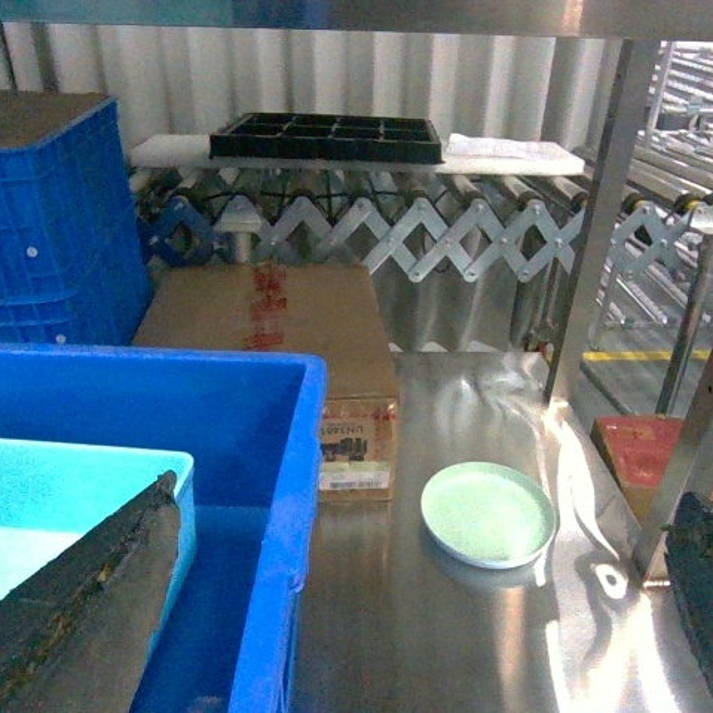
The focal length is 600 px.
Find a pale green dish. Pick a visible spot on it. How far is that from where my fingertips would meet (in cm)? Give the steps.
Where the fingertips would meet: pixel (420, 503), depth ≈ 10.1 cm
Pale green dish: pixel (489, 516), depth ≈ 83.8 cm
Ahead = object depth − fingertip depth = 83.8 − 10.1 = 73.7 cm
Right of the fingertips ≈ 16.2 cm
Down from the fingertips ≈ 18.5 cm
Total distance = √(ahead² + right² + down²) = √(73.7² + 16.2² + 18.5²) = 77.7 cm
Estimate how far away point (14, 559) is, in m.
0.514
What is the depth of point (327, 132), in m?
1.288
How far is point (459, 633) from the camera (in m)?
0.686
